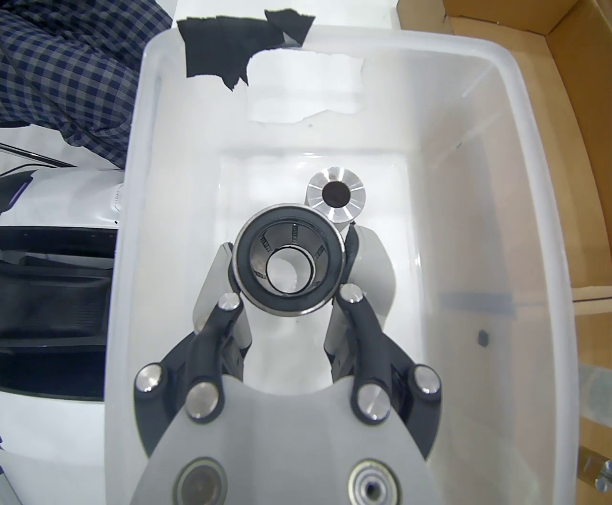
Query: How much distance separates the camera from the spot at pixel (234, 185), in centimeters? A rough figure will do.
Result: 20 cm
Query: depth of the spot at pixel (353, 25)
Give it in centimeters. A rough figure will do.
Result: 23 cm
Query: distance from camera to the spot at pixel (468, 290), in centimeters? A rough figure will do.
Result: 14 cm
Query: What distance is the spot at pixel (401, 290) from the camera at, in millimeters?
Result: 185 mm
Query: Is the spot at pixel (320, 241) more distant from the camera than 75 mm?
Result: Yep
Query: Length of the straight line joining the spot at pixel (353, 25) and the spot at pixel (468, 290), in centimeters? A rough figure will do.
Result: 29 cm
